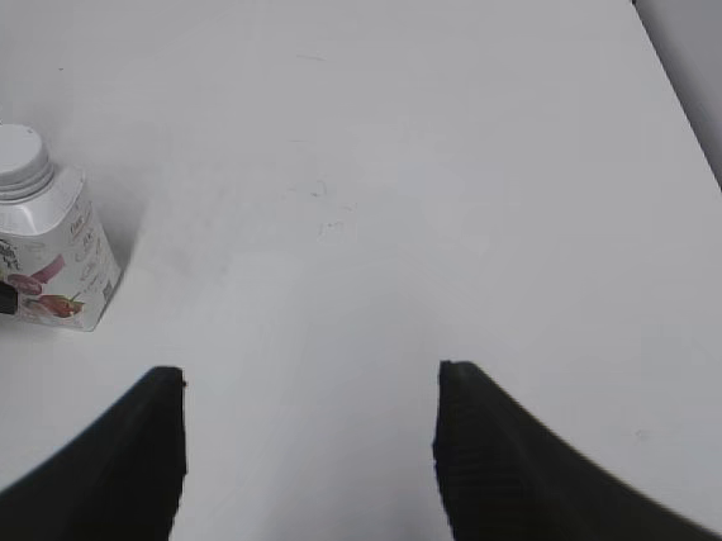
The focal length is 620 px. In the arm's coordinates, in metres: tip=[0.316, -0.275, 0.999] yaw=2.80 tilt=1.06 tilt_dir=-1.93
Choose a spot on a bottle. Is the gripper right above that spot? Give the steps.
Bottle: at (28, 216)
Where the gripper would land: below the image
Gap right in the image ≈ -0.132 m
Gap up in the image ≈ 0.160 m
Image right, in the arm's axes = (cos(yaw), sin(yaw)) = (cos(2.80), sin(2.80)) = (-0.942, 0.335)
Image up, in the arm's axes = (-sin(yaw), cos(yaw)) = (-0.335, -0.942)
Move = gap right * image right + gap up * image up = -0.132 * (-0.942, 0.335) + 0.160 * (-0.335, -0.942) = (0.071, -0.195) m
Target = tip + move = (0.316, -0.275) + (0.071, -0.195) = (0.387, -0.470) m
Length of the move = sqrt(0.071^2 + (-0.195)^2) = 0.208 m
Lined up (within 0.02 m)? 0.208 >= 0.02, so no
